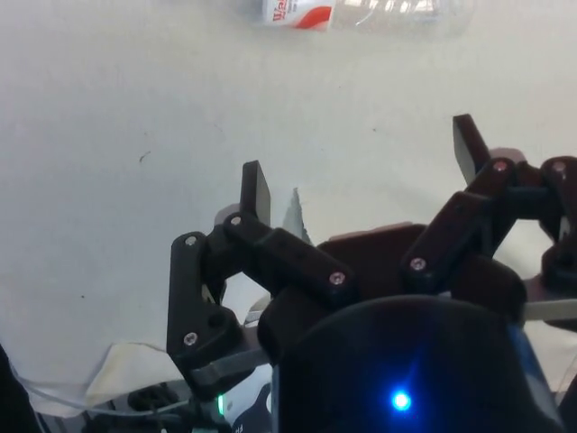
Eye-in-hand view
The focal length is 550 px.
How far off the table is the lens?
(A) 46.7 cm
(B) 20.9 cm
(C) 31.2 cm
(A)
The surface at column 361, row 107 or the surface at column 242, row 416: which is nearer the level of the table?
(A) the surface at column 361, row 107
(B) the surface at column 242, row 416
(A)
